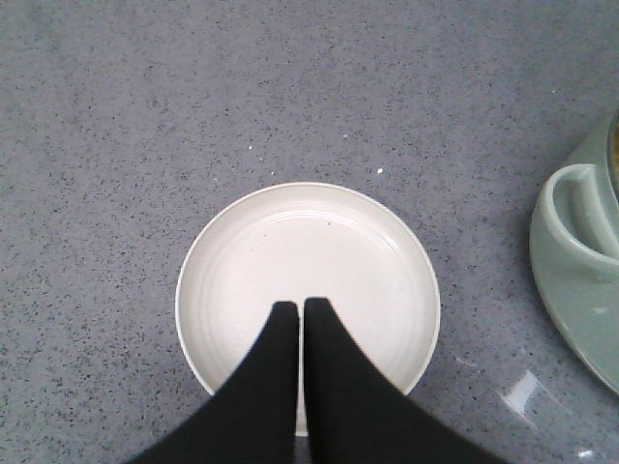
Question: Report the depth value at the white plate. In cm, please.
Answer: 40.0

